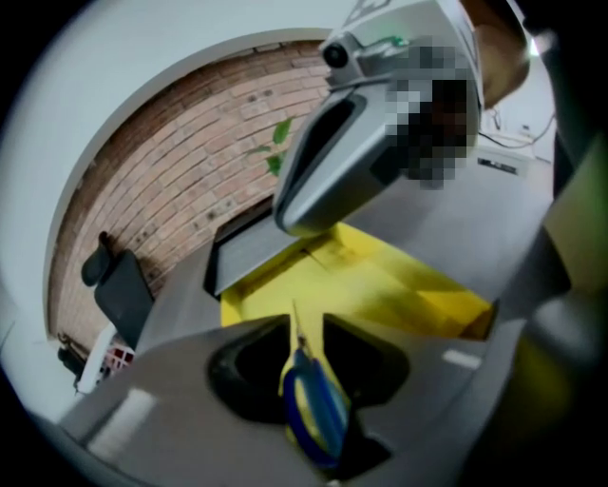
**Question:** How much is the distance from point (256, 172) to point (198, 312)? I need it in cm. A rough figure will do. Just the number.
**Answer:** 53

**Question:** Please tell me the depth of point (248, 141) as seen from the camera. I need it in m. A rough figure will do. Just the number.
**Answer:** 0.47

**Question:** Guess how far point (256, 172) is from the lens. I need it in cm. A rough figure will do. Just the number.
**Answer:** 54

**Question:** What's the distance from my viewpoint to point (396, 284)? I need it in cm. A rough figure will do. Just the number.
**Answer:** 14

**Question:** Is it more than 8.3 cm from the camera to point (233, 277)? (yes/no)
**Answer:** Yes.

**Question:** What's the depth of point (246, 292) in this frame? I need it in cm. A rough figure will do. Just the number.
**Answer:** 21

